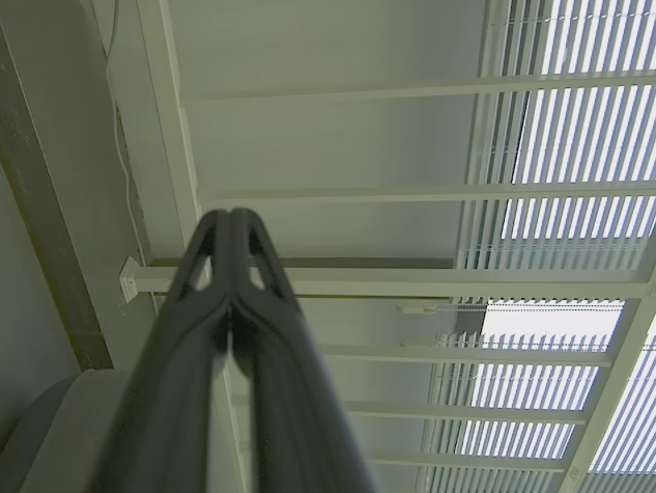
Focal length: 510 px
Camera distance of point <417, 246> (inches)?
Close to 44.8 inches.

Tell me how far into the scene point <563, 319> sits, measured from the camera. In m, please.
Roughly 1.171 metres from the viewpoint.

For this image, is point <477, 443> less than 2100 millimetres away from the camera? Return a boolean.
true

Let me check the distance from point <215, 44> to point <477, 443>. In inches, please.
43.9 inches

